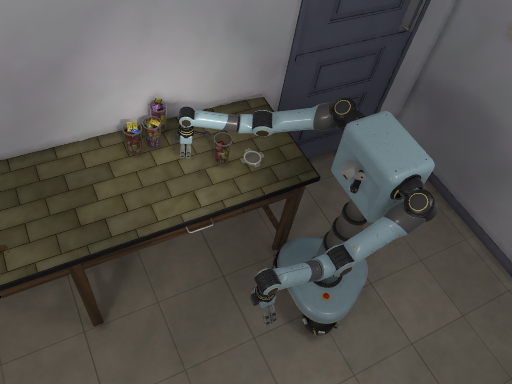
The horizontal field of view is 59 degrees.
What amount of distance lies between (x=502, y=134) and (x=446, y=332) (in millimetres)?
1203

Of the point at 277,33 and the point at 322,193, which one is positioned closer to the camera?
the point at 277,33

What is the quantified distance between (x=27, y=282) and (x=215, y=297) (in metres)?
1.05

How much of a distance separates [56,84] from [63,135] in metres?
0.29

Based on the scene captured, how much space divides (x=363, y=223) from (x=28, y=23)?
1533 mm

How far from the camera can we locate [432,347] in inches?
101.51

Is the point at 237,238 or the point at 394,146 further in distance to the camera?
the point at 237,238

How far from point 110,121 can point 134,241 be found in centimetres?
63.7

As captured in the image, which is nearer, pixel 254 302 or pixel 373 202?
pixel 254 302

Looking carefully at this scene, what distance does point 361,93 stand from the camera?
9.842 ft

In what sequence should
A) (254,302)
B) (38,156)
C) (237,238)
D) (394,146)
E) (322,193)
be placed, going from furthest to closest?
(322,193) → (237,238) → (38,156) → (394,146) → (254,302)

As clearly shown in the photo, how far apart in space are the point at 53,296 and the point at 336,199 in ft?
6.05

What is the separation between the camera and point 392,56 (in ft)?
9.26

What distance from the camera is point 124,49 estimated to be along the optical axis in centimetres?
190.9

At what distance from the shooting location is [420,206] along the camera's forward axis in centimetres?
153.8

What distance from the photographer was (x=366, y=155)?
1641 millimetres

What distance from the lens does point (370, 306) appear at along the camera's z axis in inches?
105.57

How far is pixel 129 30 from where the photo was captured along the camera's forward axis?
1.85 m

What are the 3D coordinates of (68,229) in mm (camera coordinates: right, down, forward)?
(-774, 155, 1886)

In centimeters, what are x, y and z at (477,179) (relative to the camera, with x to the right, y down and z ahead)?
(142.9, -8.1, 294.9)

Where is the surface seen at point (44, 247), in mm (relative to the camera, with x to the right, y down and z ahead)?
(-844, 222, 1825)

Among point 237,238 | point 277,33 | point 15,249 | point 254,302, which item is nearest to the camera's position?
point 254,302

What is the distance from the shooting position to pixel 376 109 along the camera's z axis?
3.21m
